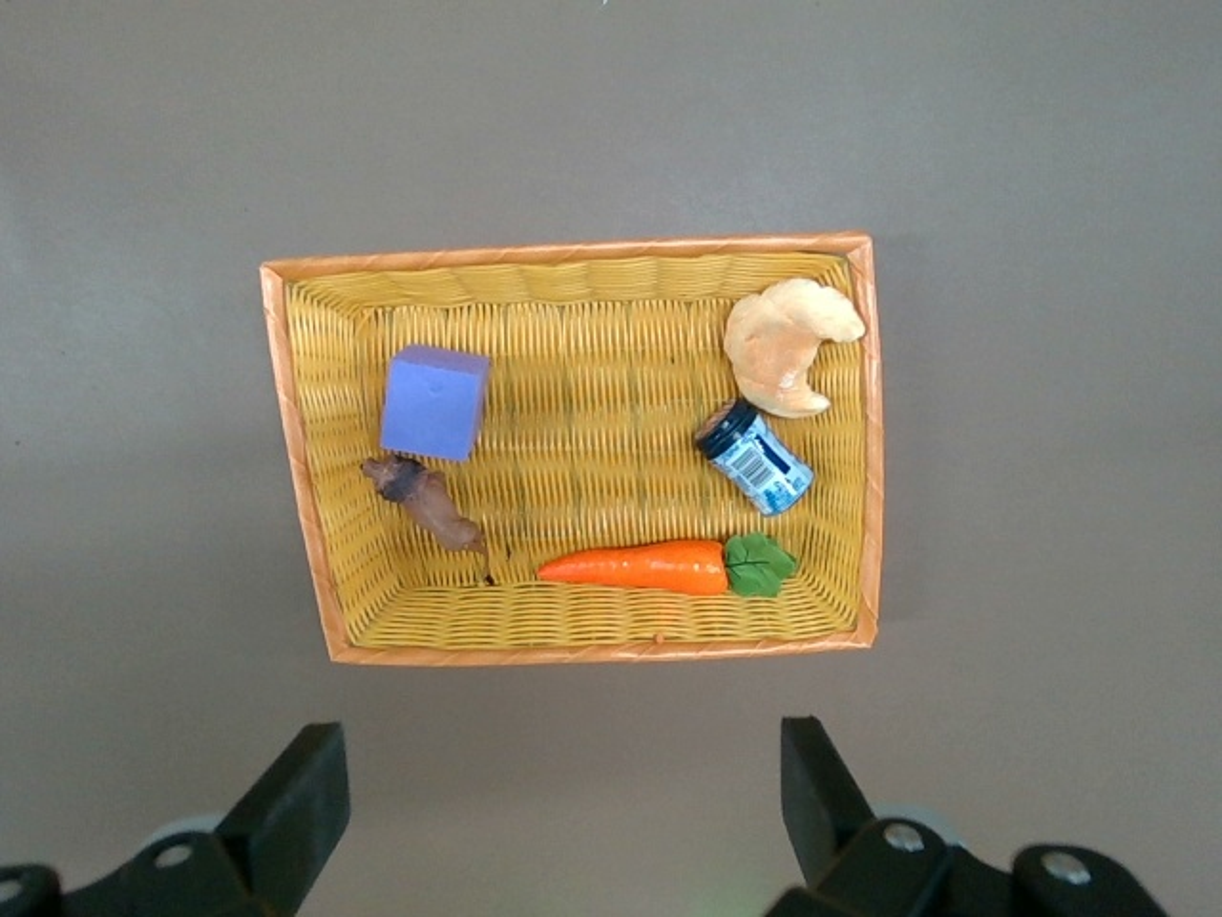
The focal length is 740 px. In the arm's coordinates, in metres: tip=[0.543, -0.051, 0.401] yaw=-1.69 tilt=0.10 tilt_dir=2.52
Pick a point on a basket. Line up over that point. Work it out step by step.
Basket: pixel (600, 335)
Going straight down, the gripper lands at: (622, 432)
Offset right in the image ≈ -0.015 m
Offset up in the image ≈ 0.072 m
Image right, in the arm's axes = (cos(yaw), sin(yaw)) = (cos(-1.69), sin(-1.69)) = (-0.119, -0.993)
Image up, in the arm's axes = (-sin(yaw), cos(yaw)) = (0.993, -0.119)
Move = offset right * image right + offset up * image up = -0.015 * (-0.119, -0.993) + 0.072 * (0.993, -0.119) = (0.073, 0.006) m
Target = tip + move = (0.543, -0.051) + (0.073, 0.006) = (0.616, -0.045) m
Distance to move = sqrt(0.073^2 + 0.006^2) = 0.073 m
Already lined up (within 0.02 m)? 0.073 >= 0.02, so no
